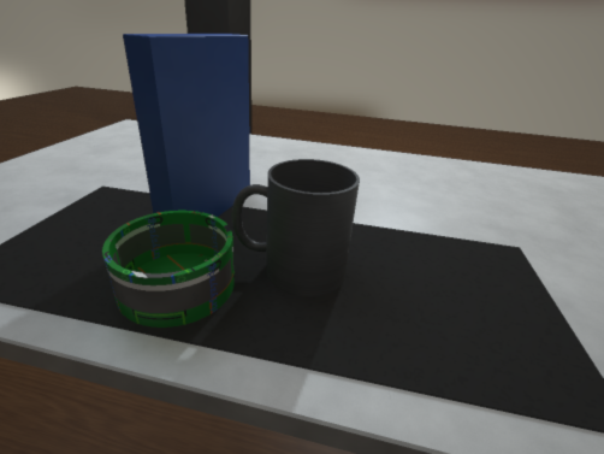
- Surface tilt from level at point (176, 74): 90 degrees
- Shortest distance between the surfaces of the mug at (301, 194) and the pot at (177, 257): 0.6 cm
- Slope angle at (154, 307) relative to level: 90 degrees
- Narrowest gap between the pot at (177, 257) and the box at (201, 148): 1.4 cm
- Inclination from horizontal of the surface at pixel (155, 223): 89 degrees
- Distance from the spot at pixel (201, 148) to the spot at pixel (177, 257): 12.9 cm
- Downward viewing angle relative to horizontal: 30 degrees
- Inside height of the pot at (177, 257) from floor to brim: 5.3 cm
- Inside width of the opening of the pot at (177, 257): 10.5 cm
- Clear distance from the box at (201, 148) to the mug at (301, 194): 7.7 cm
